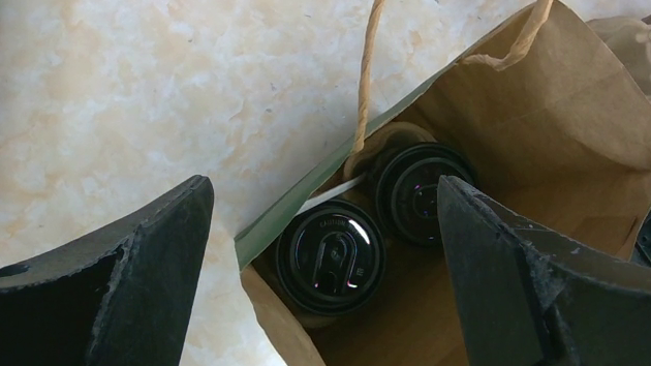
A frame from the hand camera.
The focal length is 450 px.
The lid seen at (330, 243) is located 20.1 cm from the end effector's fingertips.
